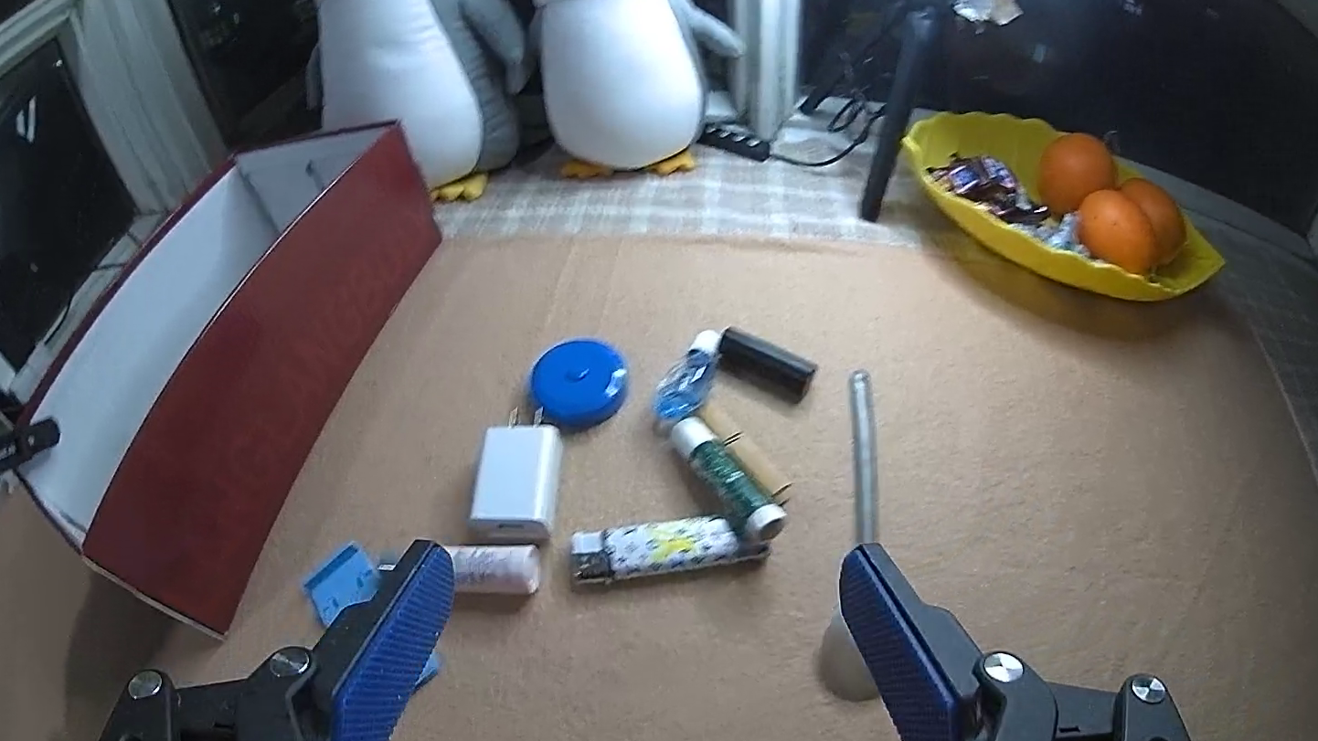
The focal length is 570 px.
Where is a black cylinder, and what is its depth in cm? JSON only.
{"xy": [768, 362], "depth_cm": 28.0}
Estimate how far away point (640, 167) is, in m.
0.431
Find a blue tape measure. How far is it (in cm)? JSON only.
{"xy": [580, 383], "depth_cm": 28.1}
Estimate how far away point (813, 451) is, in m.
0.262
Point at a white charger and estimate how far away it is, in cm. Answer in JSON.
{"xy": [516, 483], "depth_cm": 23.9}
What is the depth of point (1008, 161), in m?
0.386
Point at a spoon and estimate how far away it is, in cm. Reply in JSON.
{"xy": [864, 465], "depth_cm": 25.4}
